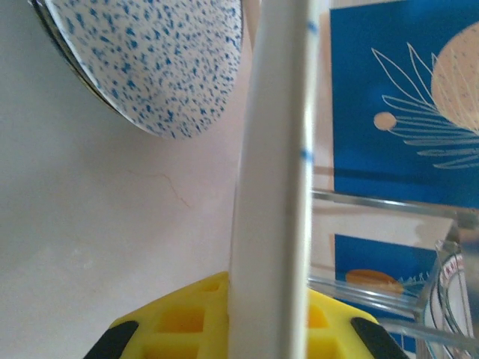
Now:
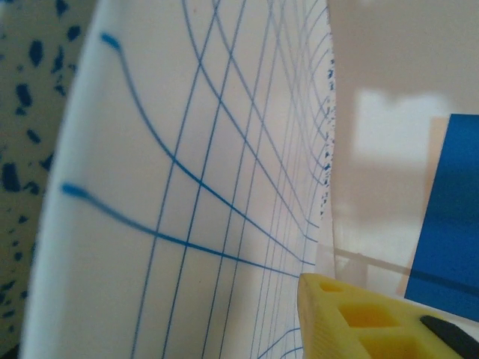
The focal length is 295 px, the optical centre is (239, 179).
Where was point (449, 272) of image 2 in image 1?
[359, 162]
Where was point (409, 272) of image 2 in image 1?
[333, 171]
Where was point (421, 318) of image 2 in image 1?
on the gripper
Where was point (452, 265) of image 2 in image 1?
[359, 153]
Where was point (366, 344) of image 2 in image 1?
on the gripper
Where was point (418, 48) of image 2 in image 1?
out of view
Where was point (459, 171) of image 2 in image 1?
[345, 60]
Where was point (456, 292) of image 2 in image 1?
[368, 181]
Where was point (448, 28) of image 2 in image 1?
out of view
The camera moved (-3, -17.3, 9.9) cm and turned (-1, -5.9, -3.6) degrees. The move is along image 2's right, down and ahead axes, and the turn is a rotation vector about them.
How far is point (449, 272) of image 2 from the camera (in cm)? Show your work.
Same point in image 1: (359, 162)
Lens distortion: small
With the camera's turn undone = (359, 162) rotated by (1, 5.9, 3.6) degrees = (397, 165)
Shift in y = 165 - 272 = -107 px
Pixels from centre = 165 - 179 = -14 px
Depth = (focal length * move down - pixels from centre * move ahead) / shift = (295 * (-17.3) - (-14) * 9.9) / (-107) = (-5103.5 - (-138.6)) / (-107) = -4964.9 / (-107) = 46.4 cm
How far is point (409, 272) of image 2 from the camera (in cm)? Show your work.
Same point in image 1: (333, 171)
Lens distortion: small
With the camera's turn undone = (333, 171) rotated by (1, 5.9, 3.6) degrees = (368, 173)
Shift in y = 173 - 272 = -99 px
Pixels from centre = 173 - 179 = -6 px
Depth = (focal length * move down - pixels from centre * move ahead) / shift = (295 * (-17.3) - (-6) * 9.9) / (-99) = (-5103.5 - (-59.4)) / (-99) = -5044.1 / (-99) = 51.0 cm
